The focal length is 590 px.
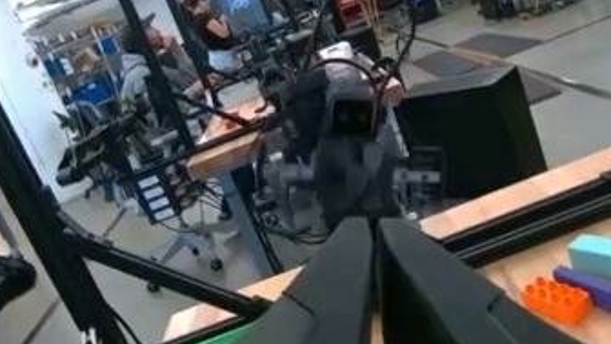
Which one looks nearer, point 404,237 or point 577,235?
point 404,237

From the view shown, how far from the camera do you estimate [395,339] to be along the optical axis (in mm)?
96

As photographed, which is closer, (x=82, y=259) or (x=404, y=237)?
(x=404, y=237)

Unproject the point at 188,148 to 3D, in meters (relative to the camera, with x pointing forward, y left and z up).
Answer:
(2.141, 0.421, 0.088)

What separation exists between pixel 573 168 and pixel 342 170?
487 millimetres

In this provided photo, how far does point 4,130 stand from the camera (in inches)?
27.08

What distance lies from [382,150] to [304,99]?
12.5 centimetres

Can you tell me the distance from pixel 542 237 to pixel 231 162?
4.498 feet

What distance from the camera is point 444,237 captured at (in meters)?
0.802

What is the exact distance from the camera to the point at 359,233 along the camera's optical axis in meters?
0.096

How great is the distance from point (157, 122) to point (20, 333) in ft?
6.195

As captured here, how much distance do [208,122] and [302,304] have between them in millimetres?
2366

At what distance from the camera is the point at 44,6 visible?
16.374 feet

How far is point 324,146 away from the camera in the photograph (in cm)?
56.2

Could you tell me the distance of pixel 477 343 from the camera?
0.211 ft

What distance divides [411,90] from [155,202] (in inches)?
54.37

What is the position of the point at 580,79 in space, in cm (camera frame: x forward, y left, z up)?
(386.9, -185.2, 62.5)

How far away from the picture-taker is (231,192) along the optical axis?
2.038 meters

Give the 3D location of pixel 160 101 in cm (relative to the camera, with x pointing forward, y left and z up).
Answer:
(227.5, 55.4, 27.5)

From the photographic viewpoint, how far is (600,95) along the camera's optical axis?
11.407 ft
